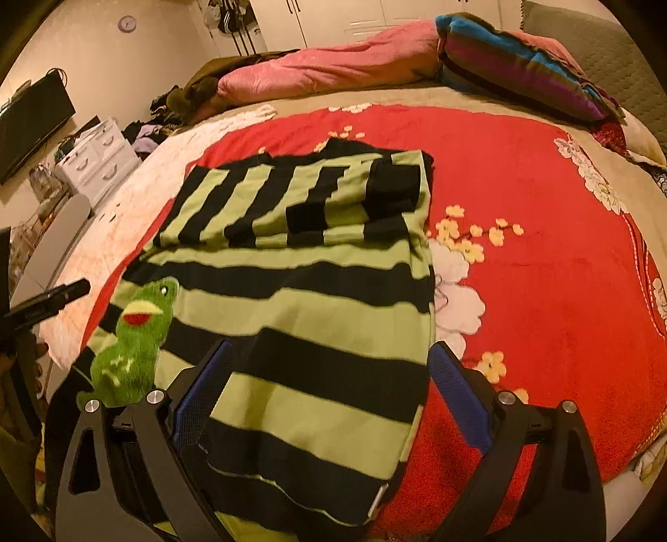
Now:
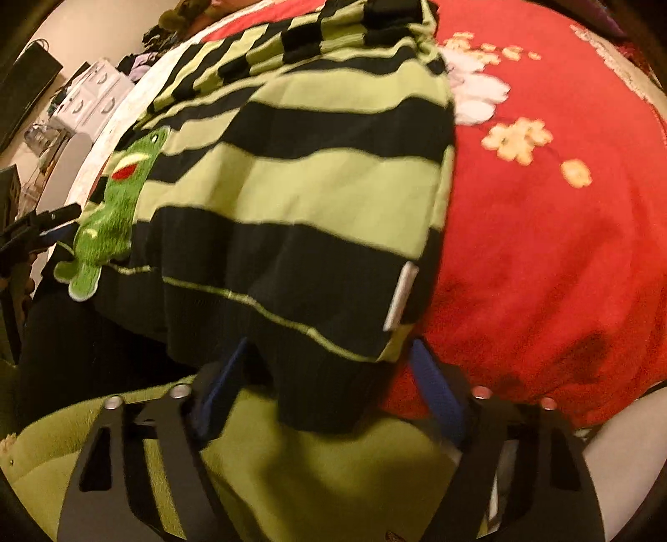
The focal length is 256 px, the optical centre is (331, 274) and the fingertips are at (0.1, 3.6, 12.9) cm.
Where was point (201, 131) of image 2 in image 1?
[214, 311]
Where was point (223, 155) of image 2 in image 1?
[249, 386]
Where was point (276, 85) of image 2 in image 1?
[288, 309]
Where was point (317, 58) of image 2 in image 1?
[320, 256]
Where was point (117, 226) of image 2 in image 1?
[138, 379]
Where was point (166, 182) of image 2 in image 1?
[187, 361]
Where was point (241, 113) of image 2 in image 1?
[259, 339]
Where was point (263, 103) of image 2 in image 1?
[278, 331]
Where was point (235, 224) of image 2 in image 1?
[262, 433]
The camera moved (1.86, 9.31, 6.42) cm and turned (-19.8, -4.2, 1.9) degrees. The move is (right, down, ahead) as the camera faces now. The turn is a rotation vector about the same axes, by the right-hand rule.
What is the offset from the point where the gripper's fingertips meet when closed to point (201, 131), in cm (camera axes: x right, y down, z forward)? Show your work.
In image 1: (214, 311)
Lens distortion: too large to triangulate
Estimated depth: about 20.0 cm
Right of the camera: about -12.8 cm
Down from the camera: about -14.1 cm
From the fingertips = (right, down, depth) - fingertips = (-12.8, -14.1, 20.0) - (0.1, 3.6, 12.9) = (-12.9, -17.7, 7.1) cm
If I closed now, would that point be between the fingertips? no
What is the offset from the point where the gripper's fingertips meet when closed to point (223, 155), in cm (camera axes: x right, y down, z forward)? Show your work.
In image 1: (249, 386)
Lens distortion: too large to triangulate
Estimated depth: about 13.5 cm
Right of the camera: about -6.6 cm
Down from the camera: about -7.3 cm
From the fingertips = (right, down, depth) - fingertips = (-6.6, -7.3, 13.5) - (0.1, 3.6, 12.9) = (-6.7, -10.9, 0.6) cm
If I closed now, would that point be between the fingertips? no
